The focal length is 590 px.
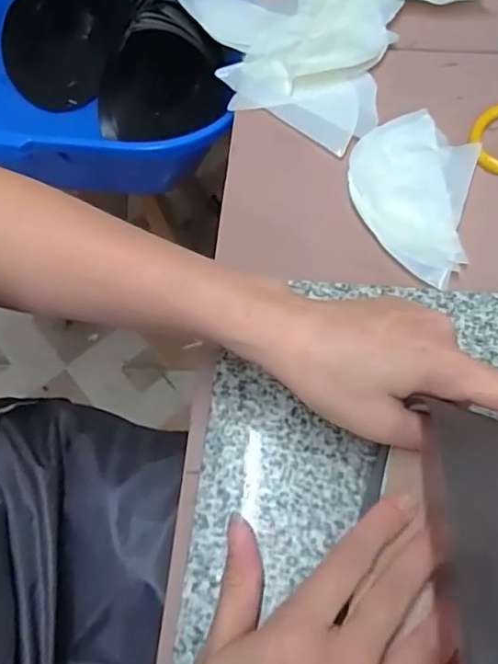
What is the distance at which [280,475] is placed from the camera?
0.319 m

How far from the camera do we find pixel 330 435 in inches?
12.84

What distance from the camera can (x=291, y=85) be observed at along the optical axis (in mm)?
479

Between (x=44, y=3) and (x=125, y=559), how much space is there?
0.859 metres

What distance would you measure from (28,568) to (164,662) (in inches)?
4.13

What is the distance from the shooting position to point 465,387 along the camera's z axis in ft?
0.881

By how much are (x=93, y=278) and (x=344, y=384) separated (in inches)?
5.39

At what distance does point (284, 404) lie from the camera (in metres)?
0.336

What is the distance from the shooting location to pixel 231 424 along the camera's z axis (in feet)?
1.090

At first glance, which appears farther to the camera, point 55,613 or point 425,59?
point 425,59

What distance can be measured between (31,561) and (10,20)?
2.843ft

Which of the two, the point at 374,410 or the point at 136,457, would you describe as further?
the point at 136,457

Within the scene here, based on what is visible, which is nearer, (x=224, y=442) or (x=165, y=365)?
(x=224, y=442)

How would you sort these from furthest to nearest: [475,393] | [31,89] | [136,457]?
1. [31,89]
2. [136,457]
3. [475,393]

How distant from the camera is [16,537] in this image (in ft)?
1.337

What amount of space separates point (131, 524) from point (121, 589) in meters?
0.036

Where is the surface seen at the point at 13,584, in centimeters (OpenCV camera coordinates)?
(-14.2, 14.9, 39.8)

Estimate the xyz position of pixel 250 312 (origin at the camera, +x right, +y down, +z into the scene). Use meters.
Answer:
(0.001, -0.011, 0.287)

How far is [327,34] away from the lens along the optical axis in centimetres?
51.1

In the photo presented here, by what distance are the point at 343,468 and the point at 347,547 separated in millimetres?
42

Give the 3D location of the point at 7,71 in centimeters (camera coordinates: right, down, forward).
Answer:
(-38.6, -41.7, 90.5)

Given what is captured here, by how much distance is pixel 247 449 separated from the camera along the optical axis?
326 millimetres

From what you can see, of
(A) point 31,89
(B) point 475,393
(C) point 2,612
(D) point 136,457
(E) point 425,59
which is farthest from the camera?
(A) point 31,89
